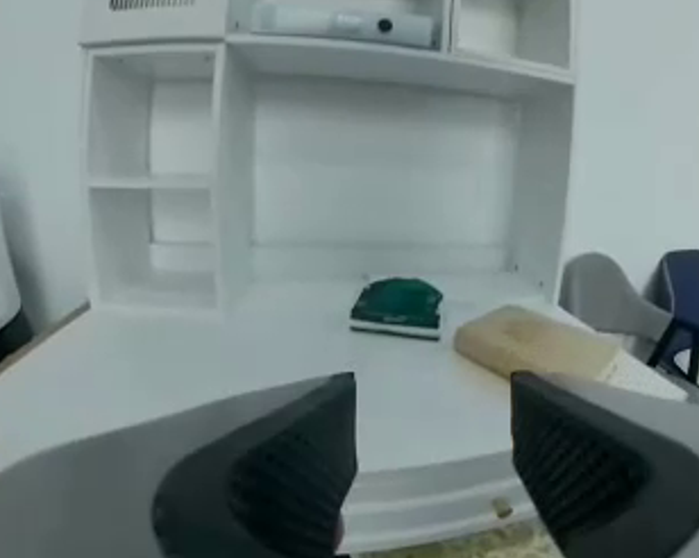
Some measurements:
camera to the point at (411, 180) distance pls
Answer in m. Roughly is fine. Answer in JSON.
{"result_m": 0.84}
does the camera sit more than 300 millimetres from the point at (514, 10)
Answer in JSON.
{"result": true}
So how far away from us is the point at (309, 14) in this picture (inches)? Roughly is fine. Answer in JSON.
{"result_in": 19}
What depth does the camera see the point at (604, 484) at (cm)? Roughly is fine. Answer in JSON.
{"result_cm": 6}
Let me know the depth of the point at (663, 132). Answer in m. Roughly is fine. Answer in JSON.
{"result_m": 0.77}
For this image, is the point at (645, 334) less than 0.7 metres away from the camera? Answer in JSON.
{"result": false}
